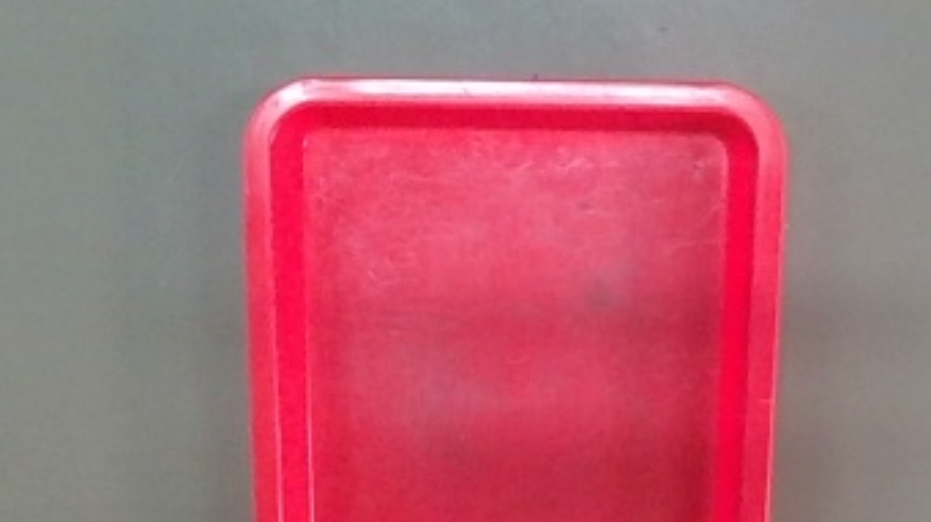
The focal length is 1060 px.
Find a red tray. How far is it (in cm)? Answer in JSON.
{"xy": [514, 280], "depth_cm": 55.3}
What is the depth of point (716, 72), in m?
0.535
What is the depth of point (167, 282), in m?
0.557
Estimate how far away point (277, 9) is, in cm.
53.3
